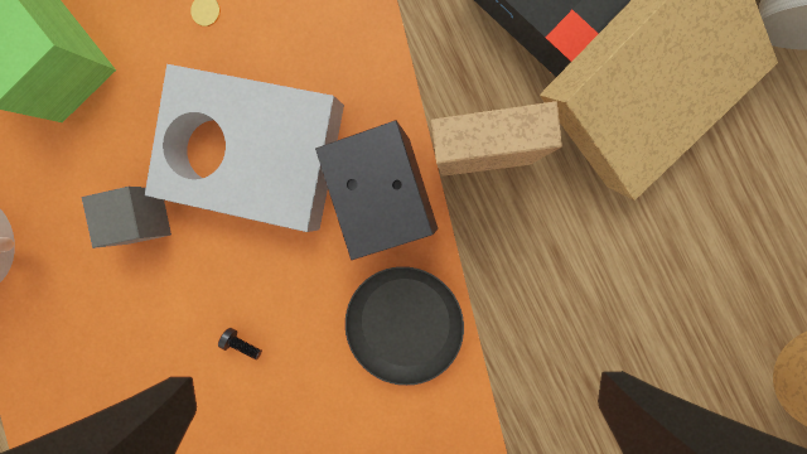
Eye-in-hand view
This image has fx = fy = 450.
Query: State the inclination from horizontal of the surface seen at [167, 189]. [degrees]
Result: 0
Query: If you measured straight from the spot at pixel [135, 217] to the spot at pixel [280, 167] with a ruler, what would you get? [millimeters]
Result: 100
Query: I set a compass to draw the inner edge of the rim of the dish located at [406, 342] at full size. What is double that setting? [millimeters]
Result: 76
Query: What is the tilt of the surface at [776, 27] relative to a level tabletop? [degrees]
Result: 90
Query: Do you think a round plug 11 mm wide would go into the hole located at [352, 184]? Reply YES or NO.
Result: NO
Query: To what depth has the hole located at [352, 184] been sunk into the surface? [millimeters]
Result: 4
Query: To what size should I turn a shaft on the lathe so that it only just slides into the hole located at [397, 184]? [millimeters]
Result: 5
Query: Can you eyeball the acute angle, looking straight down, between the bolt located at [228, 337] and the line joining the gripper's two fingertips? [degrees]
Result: 26
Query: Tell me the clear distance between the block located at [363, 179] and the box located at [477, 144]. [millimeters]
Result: 13
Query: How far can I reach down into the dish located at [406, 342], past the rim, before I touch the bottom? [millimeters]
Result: 9
